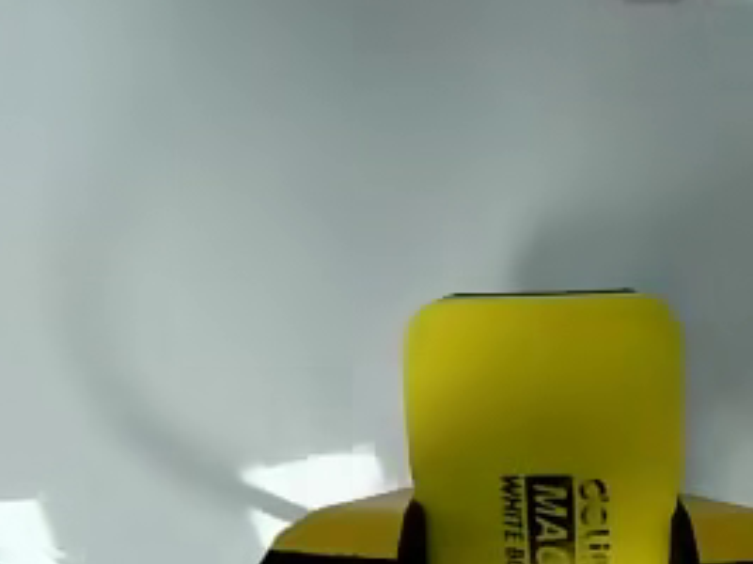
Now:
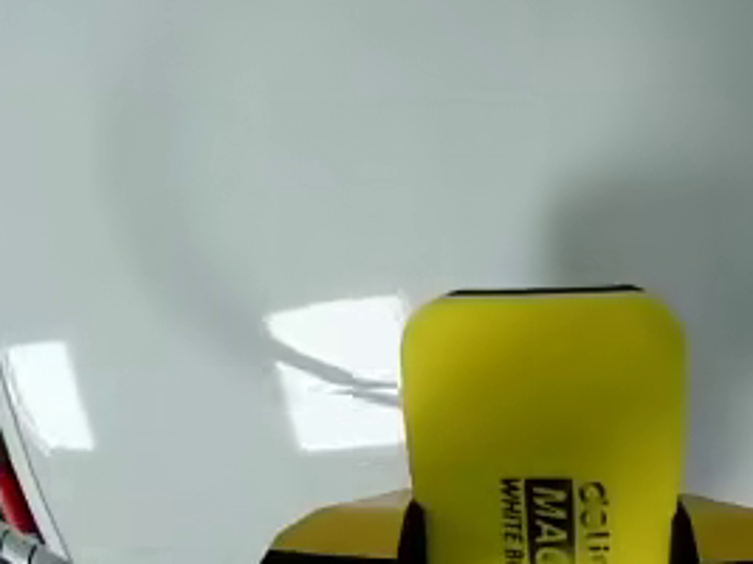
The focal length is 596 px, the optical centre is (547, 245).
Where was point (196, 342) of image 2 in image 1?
[145, 471]
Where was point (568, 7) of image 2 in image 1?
[483, 109]
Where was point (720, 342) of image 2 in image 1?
hidden
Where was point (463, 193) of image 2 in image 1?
[395, 306]
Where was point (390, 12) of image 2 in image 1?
[312, 130]
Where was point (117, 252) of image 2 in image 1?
[65, 380]
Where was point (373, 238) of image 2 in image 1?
[309, 358]
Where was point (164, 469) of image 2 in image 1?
out of view
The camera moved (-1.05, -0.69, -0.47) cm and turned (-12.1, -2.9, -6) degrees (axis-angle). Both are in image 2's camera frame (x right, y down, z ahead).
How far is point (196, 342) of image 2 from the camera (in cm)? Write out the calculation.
Match in image 1: (145, 471)
Lens distortion: too large to triangulate
Depth by eye ~ 17.9 cm
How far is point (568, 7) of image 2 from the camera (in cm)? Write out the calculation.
Match in image 1: (483, 109)
Lens distortion: too large to triangulate
Depth by eye ~ 16.7 cm
